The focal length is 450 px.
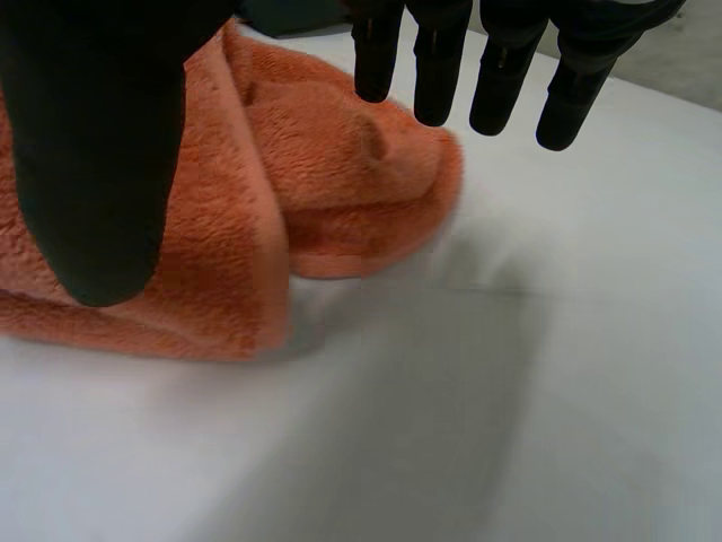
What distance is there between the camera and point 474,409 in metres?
0.149

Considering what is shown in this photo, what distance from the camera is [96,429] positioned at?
0.124 meters

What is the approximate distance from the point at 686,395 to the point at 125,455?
0.195 m

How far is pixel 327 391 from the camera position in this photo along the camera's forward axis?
0.477 feet

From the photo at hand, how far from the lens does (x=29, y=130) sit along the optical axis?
0.062 meters

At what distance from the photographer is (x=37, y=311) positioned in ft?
0.449

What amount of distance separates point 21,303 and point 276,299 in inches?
3.10

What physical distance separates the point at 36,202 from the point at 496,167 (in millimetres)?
267

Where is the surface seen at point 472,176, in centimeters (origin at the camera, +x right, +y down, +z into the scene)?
(7.1, -5.6, 27.5)

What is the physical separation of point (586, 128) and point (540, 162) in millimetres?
108

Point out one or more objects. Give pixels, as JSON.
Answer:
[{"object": "towel", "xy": [282, 192]}]

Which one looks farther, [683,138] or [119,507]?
[683,138]

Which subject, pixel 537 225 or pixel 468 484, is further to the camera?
pixel 537 225

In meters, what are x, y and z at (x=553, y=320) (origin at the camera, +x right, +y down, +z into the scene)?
(0.083, 0.022, 0.188)

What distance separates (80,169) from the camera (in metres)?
0.066

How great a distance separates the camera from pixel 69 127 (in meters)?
0.060

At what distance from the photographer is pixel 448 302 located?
0.187m

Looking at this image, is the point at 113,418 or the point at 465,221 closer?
the point at 113,418
